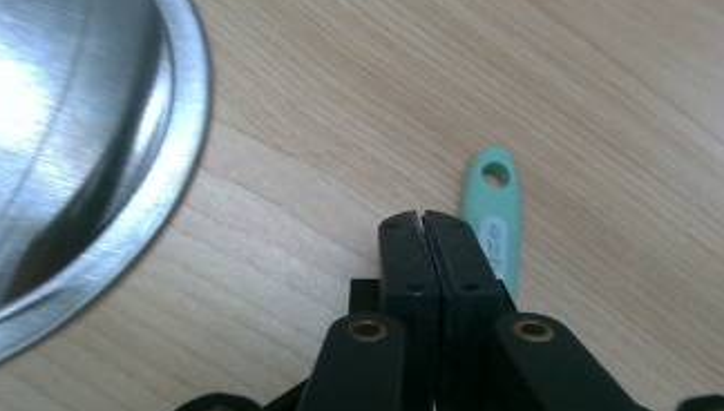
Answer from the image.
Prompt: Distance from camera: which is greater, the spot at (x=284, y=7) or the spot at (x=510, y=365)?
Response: spot at (x=284, y=7)

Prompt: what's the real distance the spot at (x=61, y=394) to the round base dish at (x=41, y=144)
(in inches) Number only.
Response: 2.4

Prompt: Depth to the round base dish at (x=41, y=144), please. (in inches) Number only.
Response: 4.9

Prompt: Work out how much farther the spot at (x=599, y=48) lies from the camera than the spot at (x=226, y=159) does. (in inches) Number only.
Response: 0.9

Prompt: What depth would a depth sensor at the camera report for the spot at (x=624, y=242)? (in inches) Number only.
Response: 5.0

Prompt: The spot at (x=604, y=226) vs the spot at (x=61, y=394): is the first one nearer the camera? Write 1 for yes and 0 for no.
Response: 0

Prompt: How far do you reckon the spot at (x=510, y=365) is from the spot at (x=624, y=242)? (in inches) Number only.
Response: 3.3

